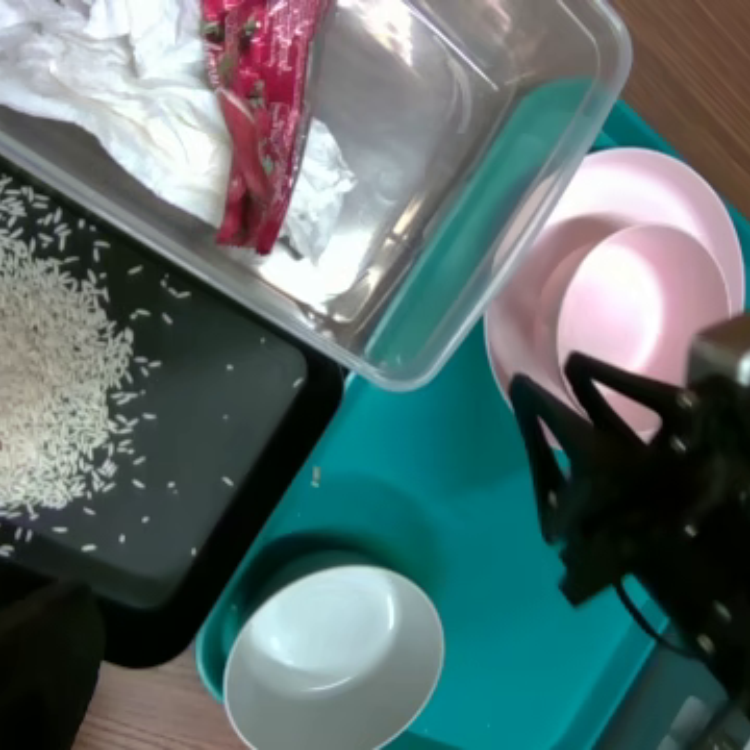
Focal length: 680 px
To grab the red wrapper at (261, 32), do I steer left or right? Tell me briefly.
That's left.

After going 200 mm forward, am I still short of the red wrapper at (261, 32)?
Yes.

Up or down in my own frame, to aim at the red wrapper at (261, 32)? Tell me briefly.
Head up to aim at the red wrapper at (261, 32).

